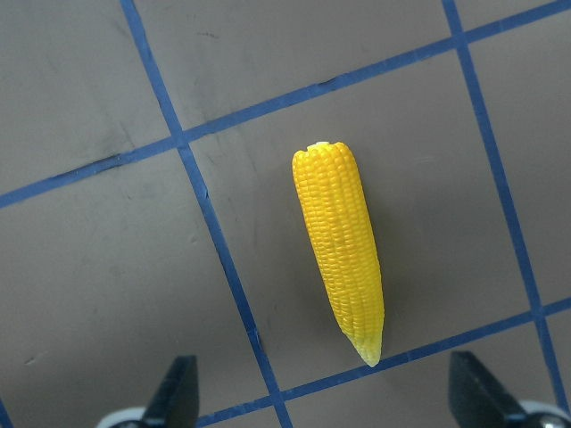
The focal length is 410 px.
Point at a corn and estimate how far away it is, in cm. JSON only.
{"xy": [326, 173], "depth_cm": 29.1}
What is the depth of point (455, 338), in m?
0.36
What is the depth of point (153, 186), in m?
0.34
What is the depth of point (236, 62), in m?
0.33
